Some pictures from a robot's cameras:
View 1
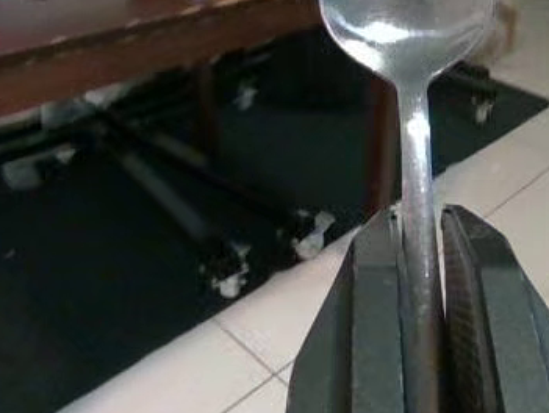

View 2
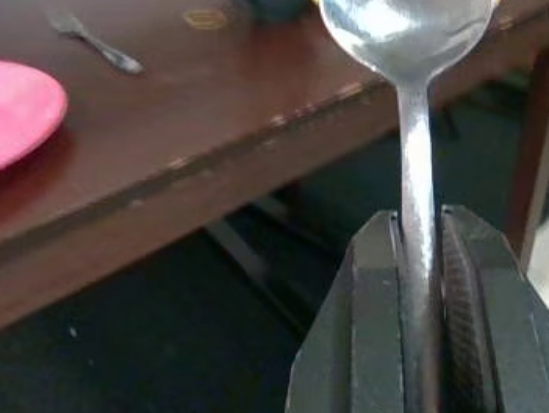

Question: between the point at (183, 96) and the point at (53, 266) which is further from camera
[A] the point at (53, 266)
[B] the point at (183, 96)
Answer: B

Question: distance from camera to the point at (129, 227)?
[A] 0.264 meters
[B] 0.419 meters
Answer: B

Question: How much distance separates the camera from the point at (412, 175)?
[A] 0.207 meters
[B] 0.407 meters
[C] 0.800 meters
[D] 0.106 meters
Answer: D

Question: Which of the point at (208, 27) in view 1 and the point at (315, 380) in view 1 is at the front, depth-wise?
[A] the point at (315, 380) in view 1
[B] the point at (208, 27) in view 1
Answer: A

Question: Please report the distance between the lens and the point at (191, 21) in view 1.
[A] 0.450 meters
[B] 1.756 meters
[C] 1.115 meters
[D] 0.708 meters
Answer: D

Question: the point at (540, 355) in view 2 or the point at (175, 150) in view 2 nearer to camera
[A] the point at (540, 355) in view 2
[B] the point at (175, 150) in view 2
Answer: A

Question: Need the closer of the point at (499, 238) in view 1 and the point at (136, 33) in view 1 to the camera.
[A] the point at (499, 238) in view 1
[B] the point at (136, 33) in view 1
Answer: A

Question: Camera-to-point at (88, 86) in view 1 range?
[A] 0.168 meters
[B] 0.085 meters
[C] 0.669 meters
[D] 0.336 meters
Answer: C

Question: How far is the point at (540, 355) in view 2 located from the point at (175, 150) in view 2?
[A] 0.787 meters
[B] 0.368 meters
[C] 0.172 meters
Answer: B

